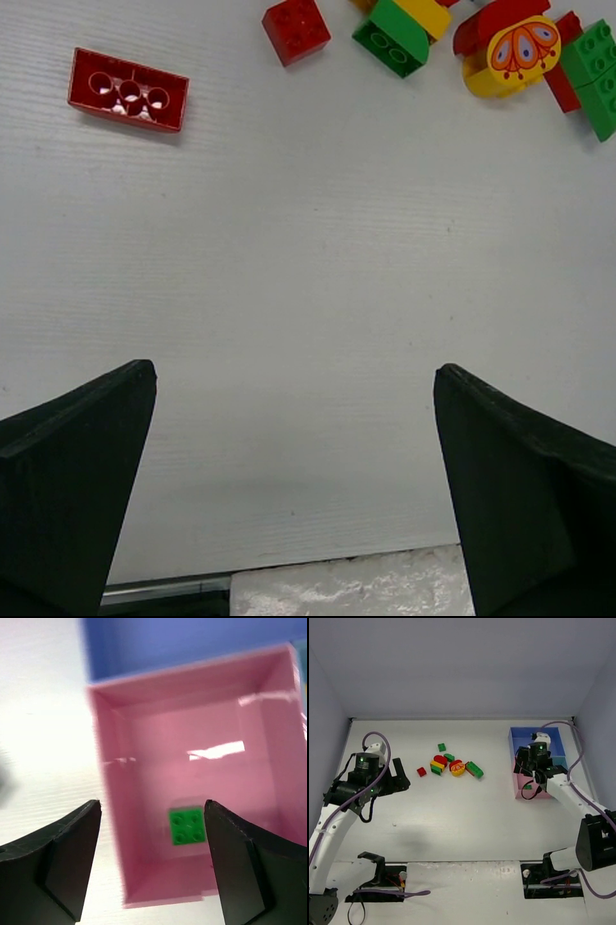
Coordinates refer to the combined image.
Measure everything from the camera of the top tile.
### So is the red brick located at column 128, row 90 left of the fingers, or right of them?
left

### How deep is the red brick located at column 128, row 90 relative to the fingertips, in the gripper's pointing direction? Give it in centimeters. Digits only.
20.8

